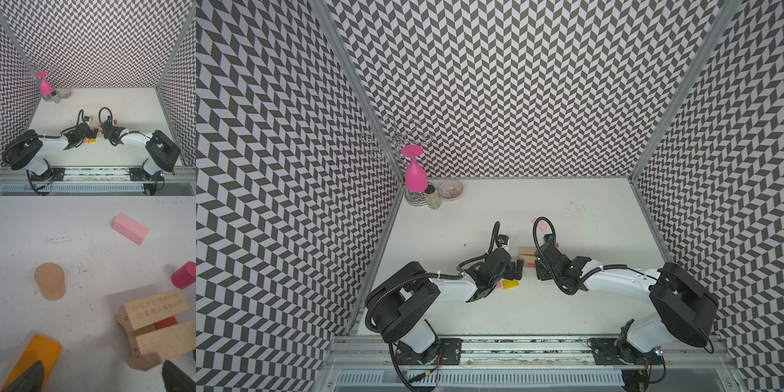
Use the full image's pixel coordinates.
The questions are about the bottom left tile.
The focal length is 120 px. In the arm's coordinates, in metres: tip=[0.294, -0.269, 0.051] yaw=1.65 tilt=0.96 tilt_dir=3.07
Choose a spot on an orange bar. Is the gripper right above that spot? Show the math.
Orange bar: at (42, 353)
Going straight down, the gripper lands at: (92, 367)
Offset right in the image ≈ -0.048 m
Offset up in the image ≈ 0.011 m
Image right, in the arm's axes = (cos(yaw), sin(yaw)) = (cos(1.65), sin(1.65)) = (-0.079, 0.997)
Image up, in the arm's axes = (-sin(yaw), cos(yaw)) = (-0.997, -0.079)
Move = offset right × image right + offset up × image up = -0.048 × (-0.079, 0.997) + 0.011 × (-0.997, -0.079) = (-0.007, -0.049) m
New position = tip + move = (0.294, -0.269) + (-0.007, -0.049) = (0.287, -0.318) m
Length of the move = √((-0.007)² + (-0.049)²) = 0.049 m
Lined up (within 0.02 m)? 0.049 ≥ 0.02, so no
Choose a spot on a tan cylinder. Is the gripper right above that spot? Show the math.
Tan cylinder: at (50, 280)
Going straight down, the gripper lands at: (92, 367)
Offset right in the image ≈ -0.049 m
Offset up in the image ≈ 0.072 m
Image right, in the arm's axes = (cos(yaw), sin(yaw)) = (cos(1.65), sin(1.65)) = (-0.079, 0.997)
Image up, in the arm's axes = (-sin(yaw), cos(yaw)) = (-0.997, -0.079)
Move = offset right × image right + offset up × image up = -0.049 × (-0.079, 0.997) + 0.072 × (-0.997, -0.079) = (-0.068, -0.055) m
New position = tip + move = (0.294, -0.269) + (-0.068, -0.055) = (0.226, -0.324) m
Length of the move = √((-0.068)² + (-0.055)²) = 0.087 m
Lined up (within 0.02 m)? 0.087 ≥ 0.02, so no
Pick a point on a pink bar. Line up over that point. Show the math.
Pink bar: at (129, 229)
Going straight down, the gripper lands at: (92, 367)
Offset right in the image ≈ 0.060 m
Offset up in the image ≈ 0.201 m
Image right, in the arm's axes = (cos(yaw), sin(yaw)) = (cos(1.65), sin(1.65)) = (-0.079, 0.997)
Image up, in the arm's axes = (-sin(yaw), cos(yaw)) = (-0.997, -0.079)
Move = offset right × image right + offset up × image up = 0.060 × (-0.079, 0.997) + 0.201 × (-0.997, -0.079) = (-0.205, 0.044) m
New position = tip + move = (0.294, -0.269) + (-0.205, 0.044) = (0.089, -0.225) m
Length of the move = √((-0.205)² + 0.044²) = 0.210 m
Lined up before moving (within 0.02 m)? 0.210 ≥ 0.02, so no
